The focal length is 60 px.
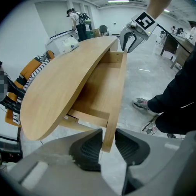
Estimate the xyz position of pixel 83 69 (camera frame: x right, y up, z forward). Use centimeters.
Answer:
(-4.1, 7.9, 15.5)

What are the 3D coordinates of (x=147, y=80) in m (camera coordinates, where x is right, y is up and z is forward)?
(0.649, 0.247, 0.584)

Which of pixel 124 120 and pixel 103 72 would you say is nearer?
pixel 103 72

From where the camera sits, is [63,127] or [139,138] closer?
[139,138]

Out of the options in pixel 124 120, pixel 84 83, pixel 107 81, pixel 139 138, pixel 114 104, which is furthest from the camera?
pixel 124 120

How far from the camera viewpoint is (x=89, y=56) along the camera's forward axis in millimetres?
199

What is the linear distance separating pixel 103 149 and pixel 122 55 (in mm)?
367

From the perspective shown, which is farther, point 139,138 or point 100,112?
point 100,112

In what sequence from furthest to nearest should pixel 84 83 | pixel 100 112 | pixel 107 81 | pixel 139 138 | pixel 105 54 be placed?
1. pixel 105 54
2. pixel 107 81
3. pixel 100 112
4. pixel 84 83
5. pixel 139 138

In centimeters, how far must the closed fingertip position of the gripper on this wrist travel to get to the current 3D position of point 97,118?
3.3

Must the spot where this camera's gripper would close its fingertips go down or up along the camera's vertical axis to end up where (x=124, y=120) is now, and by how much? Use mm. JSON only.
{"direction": "down", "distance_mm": 147}

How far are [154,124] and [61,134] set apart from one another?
0.90 m

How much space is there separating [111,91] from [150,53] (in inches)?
75.30

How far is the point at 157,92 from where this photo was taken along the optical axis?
1.554ft

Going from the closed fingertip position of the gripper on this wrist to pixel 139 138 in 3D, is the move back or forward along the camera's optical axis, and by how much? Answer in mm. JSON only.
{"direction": "back", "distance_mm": 54}

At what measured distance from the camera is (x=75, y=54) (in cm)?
25.4

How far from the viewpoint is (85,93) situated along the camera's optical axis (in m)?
0.22

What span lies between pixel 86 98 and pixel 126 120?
427 mm

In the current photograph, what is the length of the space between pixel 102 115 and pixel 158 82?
0.91m

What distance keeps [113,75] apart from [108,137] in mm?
238

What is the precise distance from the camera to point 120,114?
488 millimetres

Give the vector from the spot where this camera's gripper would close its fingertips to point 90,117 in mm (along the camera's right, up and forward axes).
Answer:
(-43, 12, 22)

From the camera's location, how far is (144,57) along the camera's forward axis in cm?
87.6

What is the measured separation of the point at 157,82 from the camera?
0.53 metres

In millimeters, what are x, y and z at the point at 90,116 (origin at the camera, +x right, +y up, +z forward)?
(-18, -42, 128)

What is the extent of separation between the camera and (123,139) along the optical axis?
72mm

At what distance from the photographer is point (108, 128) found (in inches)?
3.97
